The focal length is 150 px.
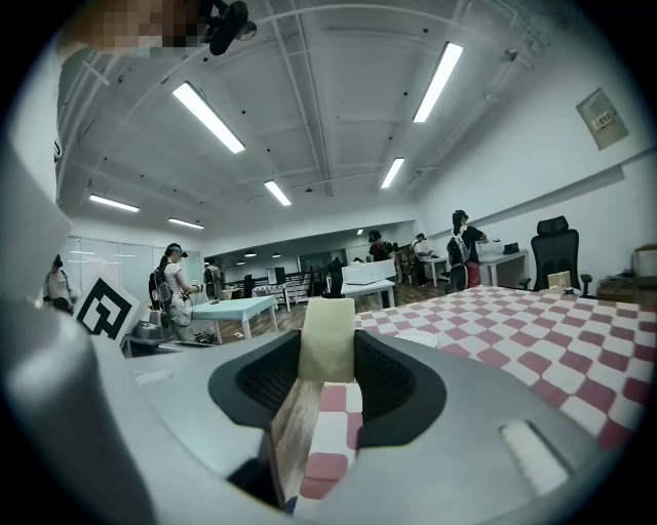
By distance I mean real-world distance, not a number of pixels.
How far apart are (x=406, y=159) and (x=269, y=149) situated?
310.5cm

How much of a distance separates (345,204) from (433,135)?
308.0 cm

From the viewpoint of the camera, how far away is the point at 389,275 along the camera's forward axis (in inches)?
79.00

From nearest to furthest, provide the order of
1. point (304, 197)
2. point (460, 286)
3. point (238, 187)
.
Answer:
point (460, 286)
point (238, 187)
point (304, 197)

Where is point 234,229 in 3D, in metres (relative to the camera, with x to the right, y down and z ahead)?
(-3.366, -1.000, 4.992)

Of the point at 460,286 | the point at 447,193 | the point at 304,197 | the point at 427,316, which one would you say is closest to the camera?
the point at 427,316

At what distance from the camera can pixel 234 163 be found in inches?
111.85

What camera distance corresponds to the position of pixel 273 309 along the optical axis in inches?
84.28

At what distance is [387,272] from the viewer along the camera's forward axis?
6.558ft

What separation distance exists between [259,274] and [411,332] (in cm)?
562.0

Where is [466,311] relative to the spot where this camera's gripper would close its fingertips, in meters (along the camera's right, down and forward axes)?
(0.614, 0.186, 0.429)

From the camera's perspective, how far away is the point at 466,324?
43.8cm

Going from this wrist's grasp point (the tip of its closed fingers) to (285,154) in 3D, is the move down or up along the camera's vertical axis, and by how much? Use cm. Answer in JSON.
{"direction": "up", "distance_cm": 227.9}

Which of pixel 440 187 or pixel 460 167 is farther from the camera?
pixel 440 187

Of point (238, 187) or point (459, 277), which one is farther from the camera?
point (238, 187)

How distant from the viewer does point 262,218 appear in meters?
4.96

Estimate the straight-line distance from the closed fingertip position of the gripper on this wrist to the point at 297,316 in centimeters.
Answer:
368.0

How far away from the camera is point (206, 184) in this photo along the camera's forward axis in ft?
10.55

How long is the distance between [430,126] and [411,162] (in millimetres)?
1205

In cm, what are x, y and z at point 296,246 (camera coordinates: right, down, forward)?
(-115.1, -37.1, 532.1)

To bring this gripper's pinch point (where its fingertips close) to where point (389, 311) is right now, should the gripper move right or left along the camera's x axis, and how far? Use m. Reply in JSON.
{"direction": "right", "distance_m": 0.340}

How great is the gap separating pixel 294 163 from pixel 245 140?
1.23m

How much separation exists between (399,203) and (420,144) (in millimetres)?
2224

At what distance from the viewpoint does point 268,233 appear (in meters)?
4.96

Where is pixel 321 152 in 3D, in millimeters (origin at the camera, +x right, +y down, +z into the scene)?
(-162, -2273, 2989)

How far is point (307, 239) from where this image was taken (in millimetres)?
5305
